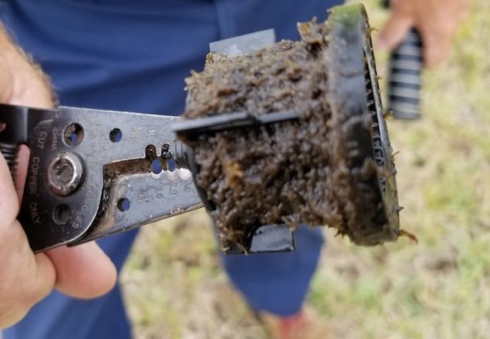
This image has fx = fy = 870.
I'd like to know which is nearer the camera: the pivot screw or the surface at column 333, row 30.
That would be the surface at column 333, row 30.

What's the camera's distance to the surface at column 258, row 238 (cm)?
The camera is 18.4 centimeters from the surface at column 258, row 238.

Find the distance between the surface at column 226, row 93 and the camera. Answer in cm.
I'd say 17.5 centimeters.

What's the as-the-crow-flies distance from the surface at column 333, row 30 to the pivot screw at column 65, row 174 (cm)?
7.7 centimeters or so.

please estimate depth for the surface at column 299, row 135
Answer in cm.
The camera is 17.1 centimeters from the surface at column 299, row 135.

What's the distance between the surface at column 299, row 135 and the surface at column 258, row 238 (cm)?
Approximately 2.6 centimeters.

